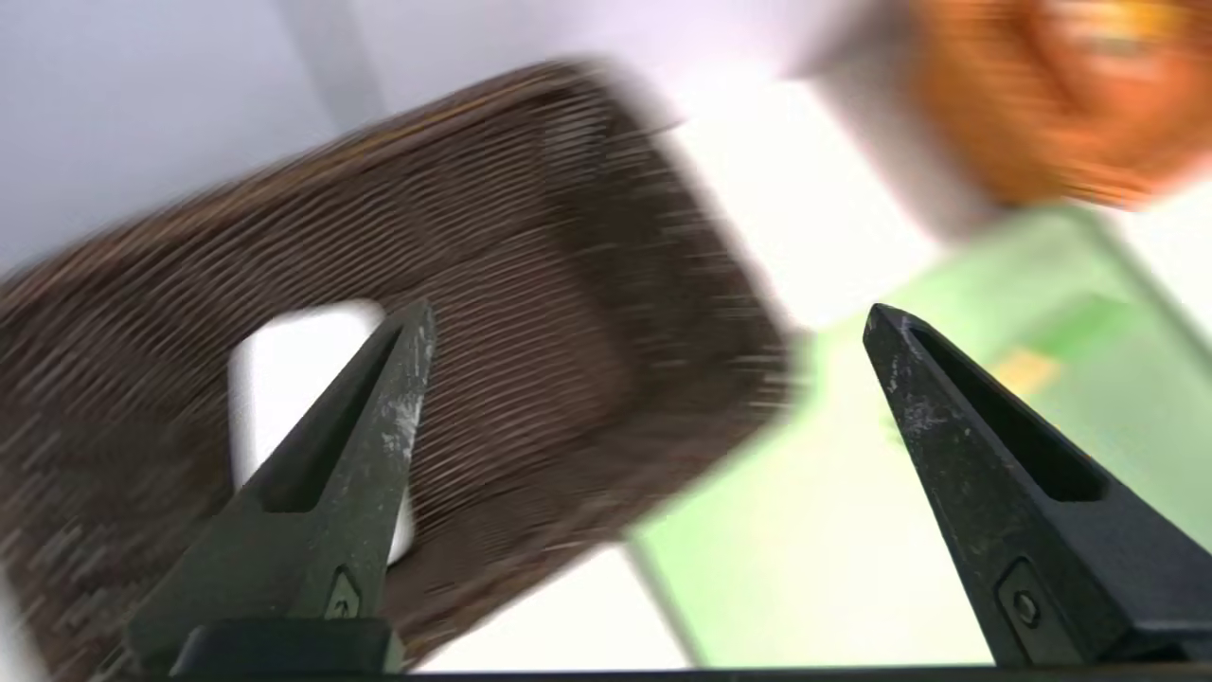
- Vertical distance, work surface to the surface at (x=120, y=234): 0.11m
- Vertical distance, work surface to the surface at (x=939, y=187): 0.00m
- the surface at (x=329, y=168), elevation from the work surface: 0.11m
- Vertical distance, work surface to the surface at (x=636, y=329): 0.02m
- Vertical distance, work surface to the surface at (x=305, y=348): 0.04m
